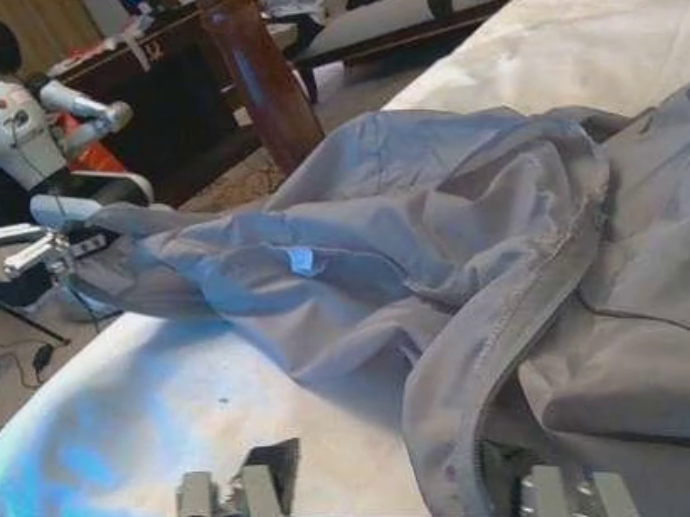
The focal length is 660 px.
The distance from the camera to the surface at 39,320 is 109.3 in.
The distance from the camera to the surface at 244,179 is 134.9 in.
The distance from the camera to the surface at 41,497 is 18.2 in.
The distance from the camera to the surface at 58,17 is 197.9 in.
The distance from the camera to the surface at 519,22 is 40.0 in.
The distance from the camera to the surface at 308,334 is 18.1 in.
